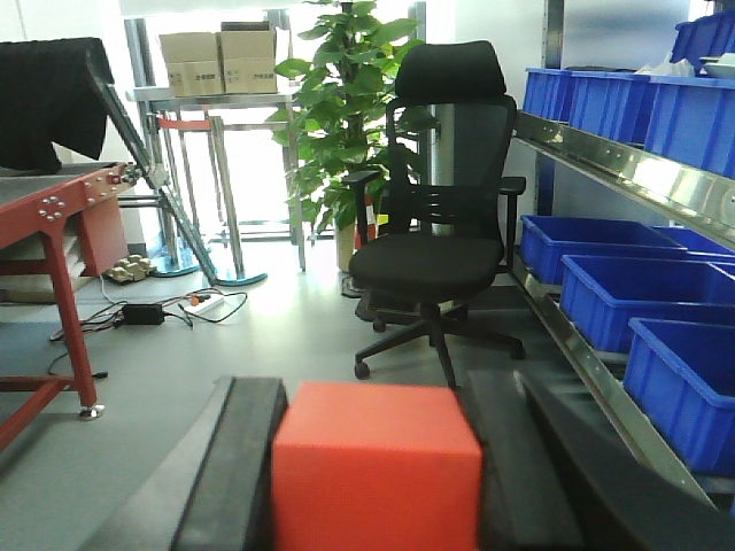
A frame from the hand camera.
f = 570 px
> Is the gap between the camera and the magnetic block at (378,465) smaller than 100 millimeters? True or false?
true
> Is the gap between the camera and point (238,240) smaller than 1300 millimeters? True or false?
false
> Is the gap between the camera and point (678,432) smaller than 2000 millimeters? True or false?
true
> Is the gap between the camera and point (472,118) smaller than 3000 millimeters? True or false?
true
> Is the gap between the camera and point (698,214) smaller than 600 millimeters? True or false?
false
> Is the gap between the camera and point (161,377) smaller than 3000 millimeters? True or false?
true
